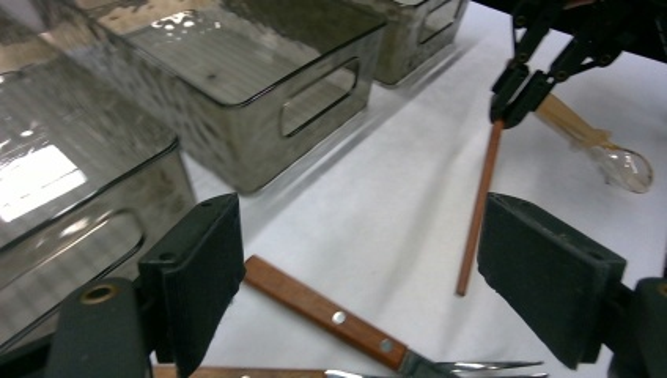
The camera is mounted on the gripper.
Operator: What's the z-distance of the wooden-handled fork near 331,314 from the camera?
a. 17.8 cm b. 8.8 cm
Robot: a.
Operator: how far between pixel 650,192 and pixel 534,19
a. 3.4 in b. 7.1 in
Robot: b.
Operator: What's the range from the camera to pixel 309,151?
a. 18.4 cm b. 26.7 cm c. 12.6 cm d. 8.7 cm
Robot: b.
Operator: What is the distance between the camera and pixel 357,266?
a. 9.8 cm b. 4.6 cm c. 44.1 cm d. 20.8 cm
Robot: d.
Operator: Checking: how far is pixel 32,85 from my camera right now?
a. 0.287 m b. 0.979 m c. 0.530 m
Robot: a.
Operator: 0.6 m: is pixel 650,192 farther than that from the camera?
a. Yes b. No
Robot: b.
